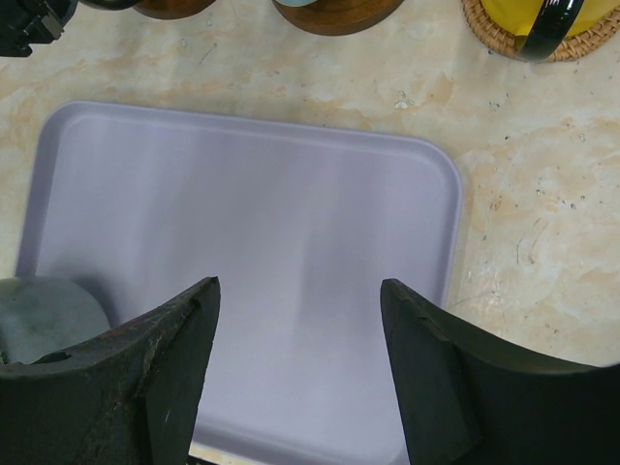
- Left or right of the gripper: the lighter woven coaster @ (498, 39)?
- Right
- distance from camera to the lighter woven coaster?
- 232mm
